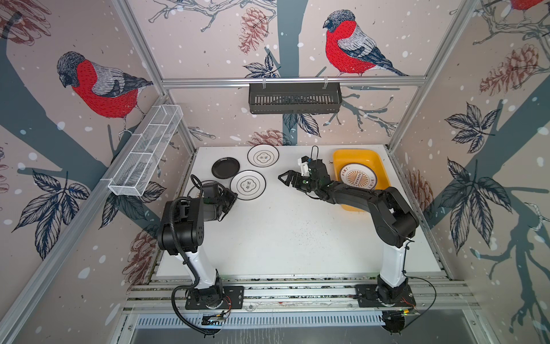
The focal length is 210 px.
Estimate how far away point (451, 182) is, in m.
0.813
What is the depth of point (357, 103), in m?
1.055
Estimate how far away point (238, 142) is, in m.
1.246
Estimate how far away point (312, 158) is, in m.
0.884
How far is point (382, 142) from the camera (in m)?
1.239
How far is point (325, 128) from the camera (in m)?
1.180
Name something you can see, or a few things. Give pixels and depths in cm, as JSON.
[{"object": "small black plate", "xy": [225, 167], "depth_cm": 112.7}, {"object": "white plate", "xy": [260, 155], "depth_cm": 118.4}, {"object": "black hanging wire basket", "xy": [314, 100], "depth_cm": 106.6}]
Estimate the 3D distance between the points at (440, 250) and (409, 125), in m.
0.613
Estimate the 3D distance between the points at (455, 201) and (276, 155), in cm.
81.8
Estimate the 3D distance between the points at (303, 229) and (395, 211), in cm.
42.8
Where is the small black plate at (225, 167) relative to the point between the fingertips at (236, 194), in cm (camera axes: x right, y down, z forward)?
-8.5, -13.0, 11.3
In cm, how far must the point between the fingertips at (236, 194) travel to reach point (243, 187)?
5.2
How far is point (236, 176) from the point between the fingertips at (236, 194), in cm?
10.5
